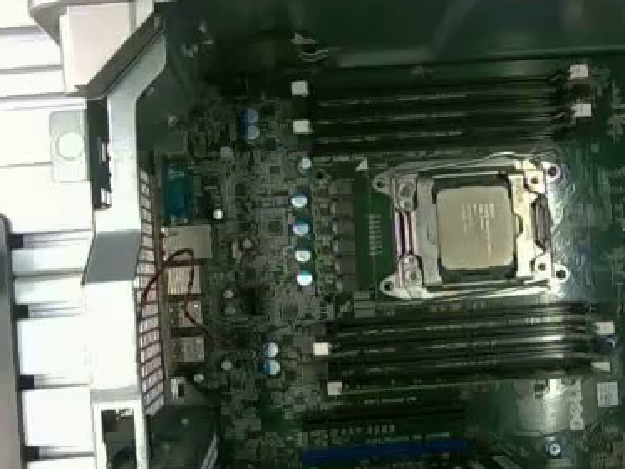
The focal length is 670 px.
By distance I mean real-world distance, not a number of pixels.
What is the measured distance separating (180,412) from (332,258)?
0.112 m

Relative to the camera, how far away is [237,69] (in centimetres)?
35.0

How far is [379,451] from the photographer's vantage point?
0.346 metres

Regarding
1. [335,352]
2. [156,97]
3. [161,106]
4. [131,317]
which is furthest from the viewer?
[335,352]

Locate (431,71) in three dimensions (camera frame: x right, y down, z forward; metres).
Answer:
(0.064, -0.089, 0.365)

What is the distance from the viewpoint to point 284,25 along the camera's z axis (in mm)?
298

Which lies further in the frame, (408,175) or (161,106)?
(408,175)

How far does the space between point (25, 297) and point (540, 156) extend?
295mm

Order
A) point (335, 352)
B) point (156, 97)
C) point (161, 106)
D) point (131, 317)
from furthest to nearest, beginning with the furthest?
point (335, 352), point (161, 106), point (156, 97), point (131, 317)

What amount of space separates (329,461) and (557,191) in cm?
19.0

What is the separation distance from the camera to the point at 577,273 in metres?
0.362

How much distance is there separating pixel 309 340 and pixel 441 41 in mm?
168

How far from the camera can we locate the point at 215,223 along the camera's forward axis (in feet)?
1.166

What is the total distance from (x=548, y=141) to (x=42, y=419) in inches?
12.57

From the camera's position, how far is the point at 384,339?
1.161 ft

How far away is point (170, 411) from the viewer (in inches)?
12.56

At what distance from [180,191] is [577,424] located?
0.811ft

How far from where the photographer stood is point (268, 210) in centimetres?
35.8

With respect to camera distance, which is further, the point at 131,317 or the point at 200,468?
the point at 200,468

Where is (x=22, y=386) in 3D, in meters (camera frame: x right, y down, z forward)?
(-0.163, 0.085, 0.367)

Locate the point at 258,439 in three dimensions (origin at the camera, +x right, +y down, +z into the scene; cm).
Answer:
(-2.9, 10.9, 35.0)

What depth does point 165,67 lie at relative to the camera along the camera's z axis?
0.228 metres

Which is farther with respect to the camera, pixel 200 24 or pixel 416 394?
pixel 416 394
